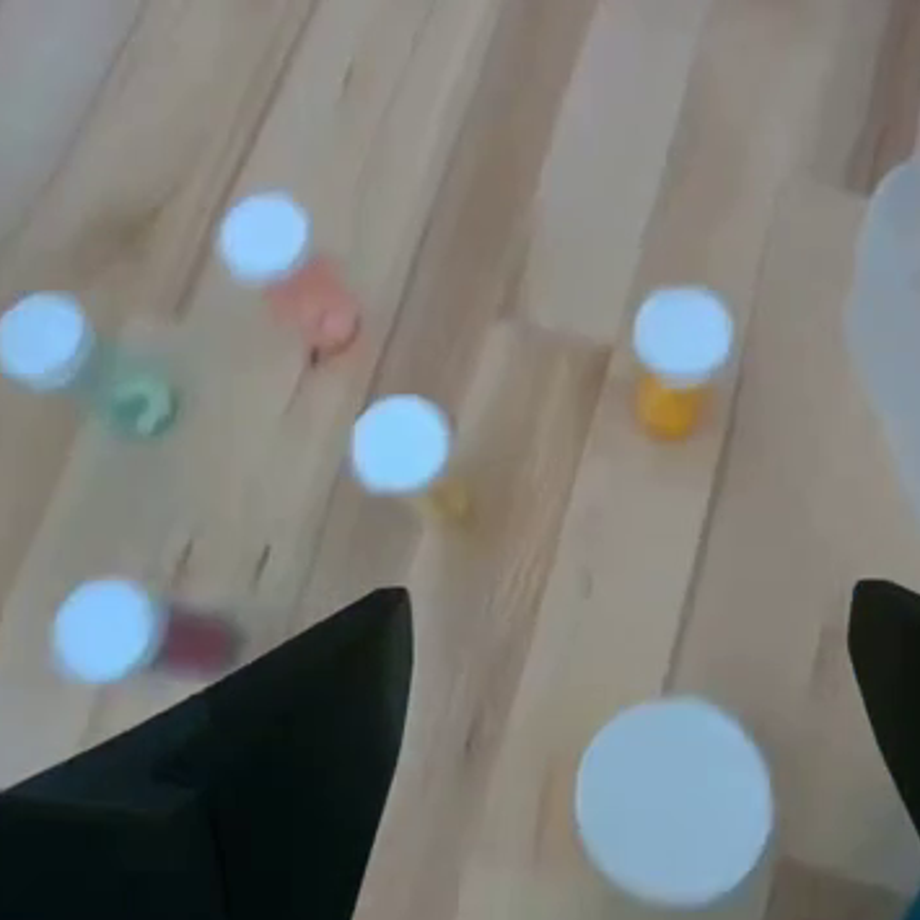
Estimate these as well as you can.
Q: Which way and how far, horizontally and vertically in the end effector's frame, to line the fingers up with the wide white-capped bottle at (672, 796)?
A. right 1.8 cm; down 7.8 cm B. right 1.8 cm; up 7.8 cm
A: A
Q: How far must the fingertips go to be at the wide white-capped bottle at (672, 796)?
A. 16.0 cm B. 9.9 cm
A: B
